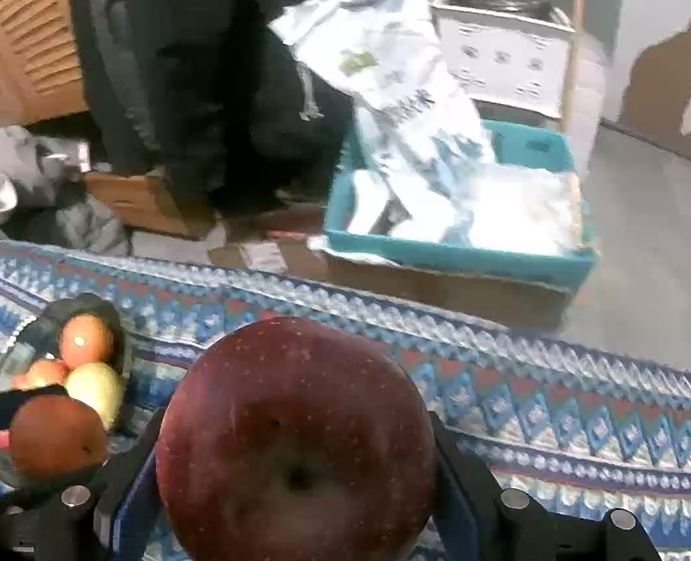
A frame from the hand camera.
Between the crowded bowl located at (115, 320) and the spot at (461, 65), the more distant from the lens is the spot at (461, 65).
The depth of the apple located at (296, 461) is 76 mm.
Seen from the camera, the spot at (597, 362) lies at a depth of 323 mm.
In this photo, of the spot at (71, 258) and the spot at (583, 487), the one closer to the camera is the spot at (583, 487).
